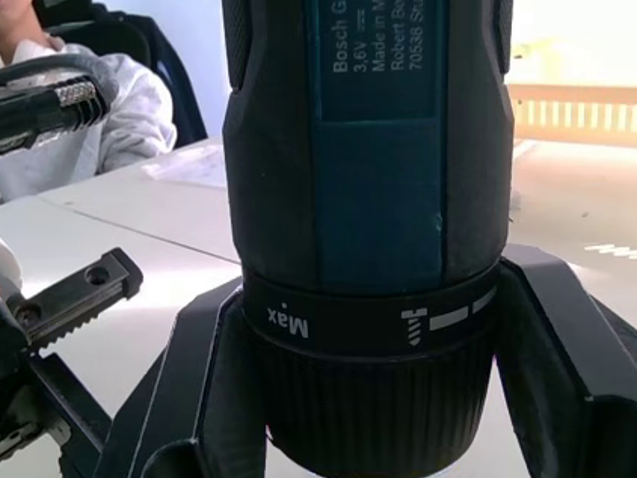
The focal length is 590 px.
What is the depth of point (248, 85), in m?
0.069
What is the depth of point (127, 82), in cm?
100.3
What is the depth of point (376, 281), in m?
0.071
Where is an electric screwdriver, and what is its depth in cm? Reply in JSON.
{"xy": [367, 0], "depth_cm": 6.2}
